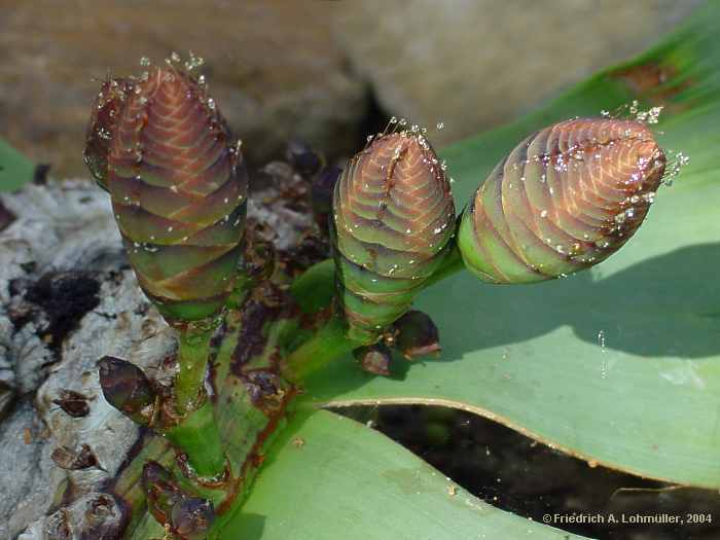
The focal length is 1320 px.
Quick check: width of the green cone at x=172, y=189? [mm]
14 mm
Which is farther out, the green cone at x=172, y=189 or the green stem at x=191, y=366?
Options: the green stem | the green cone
the green stem
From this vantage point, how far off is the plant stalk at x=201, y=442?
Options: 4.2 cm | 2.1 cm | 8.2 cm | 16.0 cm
16.0 cm
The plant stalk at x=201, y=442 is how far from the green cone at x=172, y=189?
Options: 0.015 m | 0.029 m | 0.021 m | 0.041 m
0.041 m
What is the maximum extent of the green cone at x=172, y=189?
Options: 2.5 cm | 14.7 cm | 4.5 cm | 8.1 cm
2.5 cm
